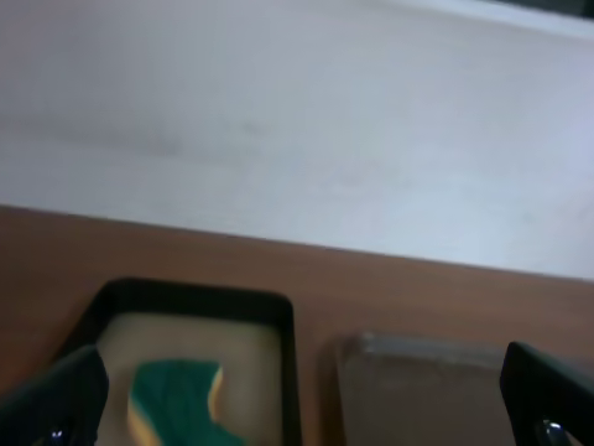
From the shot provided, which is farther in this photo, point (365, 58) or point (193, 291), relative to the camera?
point (365, 58)

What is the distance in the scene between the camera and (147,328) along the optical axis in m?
0.398

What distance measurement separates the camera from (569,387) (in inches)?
2.78

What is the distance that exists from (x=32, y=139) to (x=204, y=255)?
29.8 cm

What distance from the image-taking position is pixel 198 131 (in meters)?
0.576

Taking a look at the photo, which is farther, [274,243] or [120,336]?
[274,243]

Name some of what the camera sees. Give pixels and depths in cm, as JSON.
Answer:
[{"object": "blurred sponge", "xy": [177, 395], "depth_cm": 29.4}]

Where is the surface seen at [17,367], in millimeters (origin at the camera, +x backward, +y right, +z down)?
(-337, -232, 120)

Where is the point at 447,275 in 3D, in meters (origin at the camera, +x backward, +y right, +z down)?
(-0.623, 0.236, 0.082)

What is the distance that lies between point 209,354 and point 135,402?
0.099 metres

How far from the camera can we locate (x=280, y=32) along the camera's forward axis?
0.528 m

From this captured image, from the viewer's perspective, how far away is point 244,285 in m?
0.508

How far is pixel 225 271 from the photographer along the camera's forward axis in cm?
53.0

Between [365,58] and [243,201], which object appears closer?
[365,58]

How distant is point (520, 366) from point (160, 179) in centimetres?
58.1

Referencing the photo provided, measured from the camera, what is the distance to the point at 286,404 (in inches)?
12.95

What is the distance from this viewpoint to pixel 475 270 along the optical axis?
0.654 metres

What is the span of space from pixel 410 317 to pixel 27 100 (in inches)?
23.13
